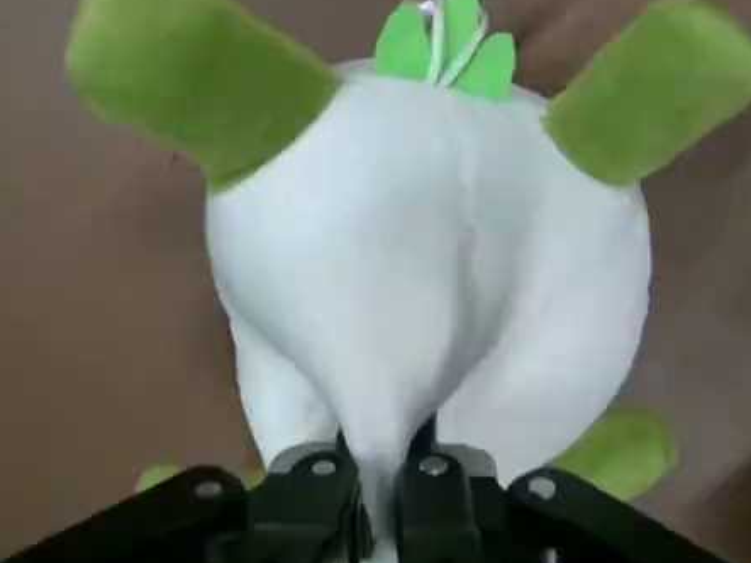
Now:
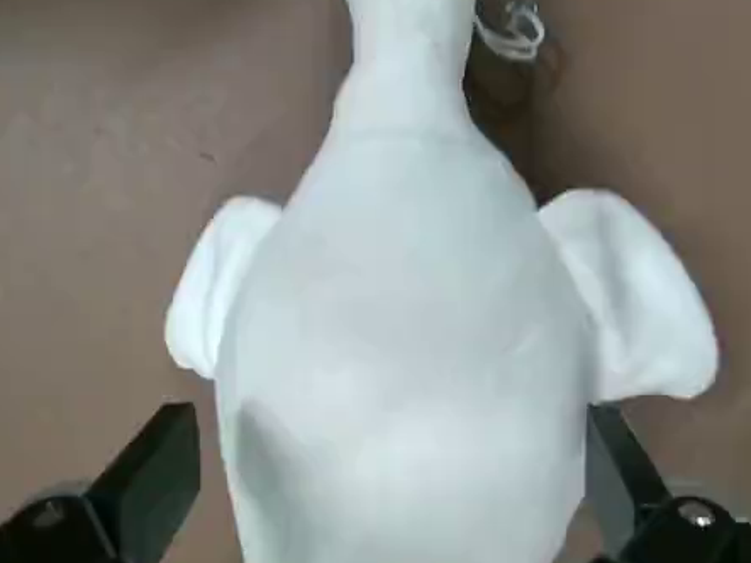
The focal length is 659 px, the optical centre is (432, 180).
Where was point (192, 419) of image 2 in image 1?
on the gripper
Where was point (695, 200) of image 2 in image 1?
out of view
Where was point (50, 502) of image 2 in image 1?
on the gripper
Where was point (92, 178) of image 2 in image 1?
out of view
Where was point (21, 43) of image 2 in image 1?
out of view
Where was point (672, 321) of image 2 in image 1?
out of view
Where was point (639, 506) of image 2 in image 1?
on the gripper
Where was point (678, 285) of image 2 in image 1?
out of view
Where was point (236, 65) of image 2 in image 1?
out of view
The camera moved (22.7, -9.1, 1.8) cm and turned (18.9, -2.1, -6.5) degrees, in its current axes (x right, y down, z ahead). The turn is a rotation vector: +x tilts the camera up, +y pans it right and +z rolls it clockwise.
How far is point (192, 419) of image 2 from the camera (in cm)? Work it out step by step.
Match in image 1: it moves with the camera, so can't triangulate
Estimated depth ≈ 13.8 cm
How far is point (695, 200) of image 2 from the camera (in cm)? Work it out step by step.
Match in image 1: out of view, so can't triangulate
Estimated depth ≈ 22.9 cm
